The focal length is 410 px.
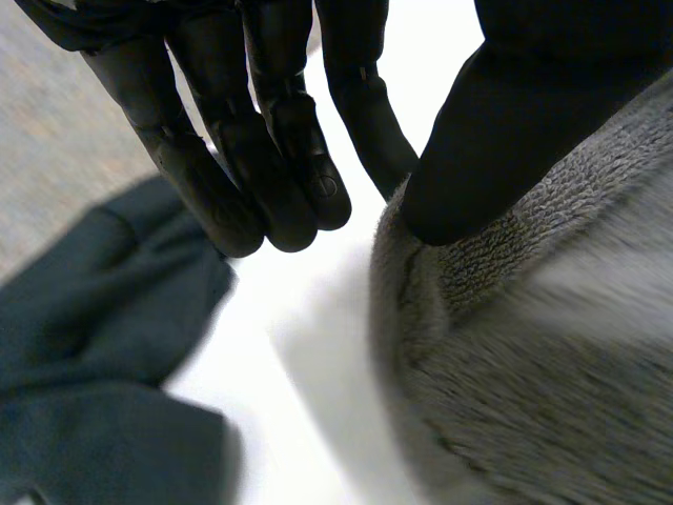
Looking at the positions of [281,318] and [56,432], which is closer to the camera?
[56,432]

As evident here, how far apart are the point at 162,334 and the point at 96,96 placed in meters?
0.43

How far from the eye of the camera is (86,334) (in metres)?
0.21

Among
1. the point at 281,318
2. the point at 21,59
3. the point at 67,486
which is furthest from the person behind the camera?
the point at 21,59

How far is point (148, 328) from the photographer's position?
8.59 inches

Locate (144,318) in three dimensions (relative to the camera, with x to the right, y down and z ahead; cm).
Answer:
(-10.4, 3.4, 22.2)

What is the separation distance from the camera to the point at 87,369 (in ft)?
0.58

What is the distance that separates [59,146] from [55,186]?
0.05m

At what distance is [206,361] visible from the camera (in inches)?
8.11

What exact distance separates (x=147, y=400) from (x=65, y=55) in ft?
1.66

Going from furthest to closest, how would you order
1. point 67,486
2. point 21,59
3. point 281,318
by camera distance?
point 21,59 > point 281,318 > point 67,486

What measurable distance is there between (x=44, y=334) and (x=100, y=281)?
0.114ft

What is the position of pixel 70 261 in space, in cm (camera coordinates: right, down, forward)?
(-14.4, 0.3, 22.2)

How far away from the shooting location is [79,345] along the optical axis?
210mm

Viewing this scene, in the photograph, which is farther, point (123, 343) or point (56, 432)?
point (123, 343)

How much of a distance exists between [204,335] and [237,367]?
1.47 inches

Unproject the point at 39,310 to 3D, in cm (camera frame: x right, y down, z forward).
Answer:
(-14.7, 2.7, 20.2)

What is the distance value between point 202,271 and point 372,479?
155 mm

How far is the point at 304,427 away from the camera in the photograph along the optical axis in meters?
0.16

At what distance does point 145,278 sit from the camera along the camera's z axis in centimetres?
22.9

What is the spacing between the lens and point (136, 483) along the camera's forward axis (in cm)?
13.8

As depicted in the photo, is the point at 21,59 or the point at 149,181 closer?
the point at 149,181

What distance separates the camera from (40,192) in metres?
0.52
